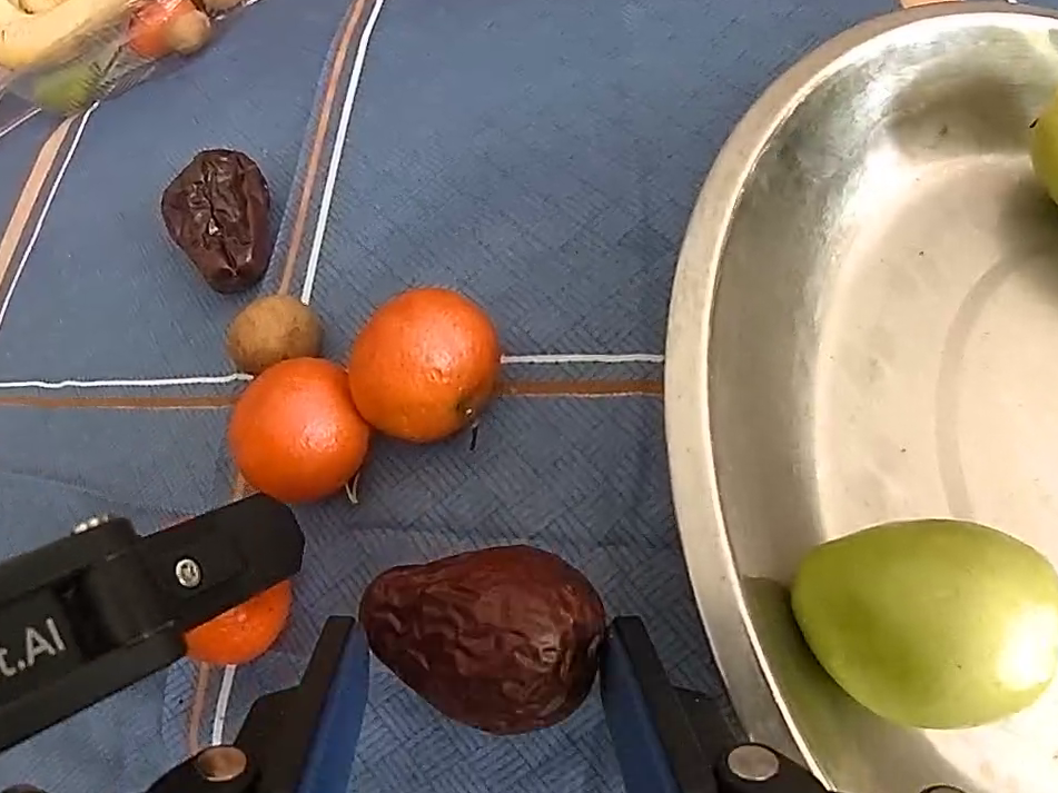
Can you tell how far the oval steel tray is from the camera?
A) 7.0 centimeters
B) 20.8 centimeters
C) 12.1 centimeters
D) 35.9 centimeters
C)
Can you tell how far the large wrinkled brown fruit is from the camera?
A) 10.6 centimeters
B) 20.7 centimeters
A)
Can you tell how far the blue plaid tablecloth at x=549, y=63 is from the camera?
A) 19.1 centimeters
B) 32.1 centimeters
A)
Please give distance of the oval steel tray at x=714, y=320 from the blue plaid tablecloth.
A) 6.6 centimeters
B) 12.5 centimeters
B)
How much jaw opening does the large wrinkled brown fruit require?
A) 7.3 centimeters
B) 3.9 centimeters
C) 13.7 centimeters
D) 25.7 centimeters
B)
